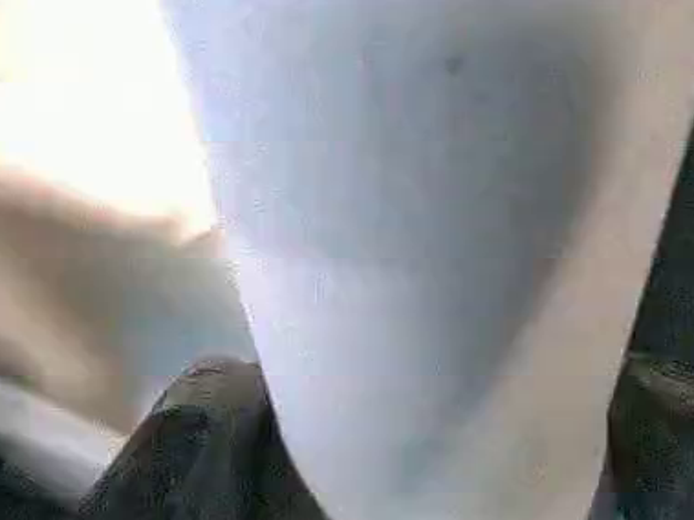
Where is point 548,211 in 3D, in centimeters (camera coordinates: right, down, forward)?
(1.5, -0.4, 5.3)

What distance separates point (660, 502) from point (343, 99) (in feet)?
0.200

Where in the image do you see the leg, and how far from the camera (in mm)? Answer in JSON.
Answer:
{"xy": [423, 187], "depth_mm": 52}

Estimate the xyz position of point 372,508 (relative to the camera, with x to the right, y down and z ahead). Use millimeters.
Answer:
(3, 27, 77)

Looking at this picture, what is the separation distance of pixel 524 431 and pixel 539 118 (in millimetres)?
33

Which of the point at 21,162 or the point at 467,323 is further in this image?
the point at 21,162

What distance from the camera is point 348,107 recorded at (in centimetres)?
4.9

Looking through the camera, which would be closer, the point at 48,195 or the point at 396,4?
the point at 396,4

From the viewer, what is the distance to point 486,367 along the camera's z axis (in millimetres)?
62

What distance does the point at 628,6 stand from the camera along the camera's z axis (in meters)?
0.045

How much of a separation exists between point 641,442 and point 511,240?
44mm

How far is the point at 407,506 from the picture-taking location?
0.247ft

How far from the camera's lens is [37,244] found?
0.652 feet

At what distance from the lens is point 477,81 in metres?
0.047

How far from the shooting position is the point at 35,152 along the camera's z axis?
0.708ft

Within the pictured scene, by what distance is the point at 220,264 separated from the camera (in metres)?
0.187
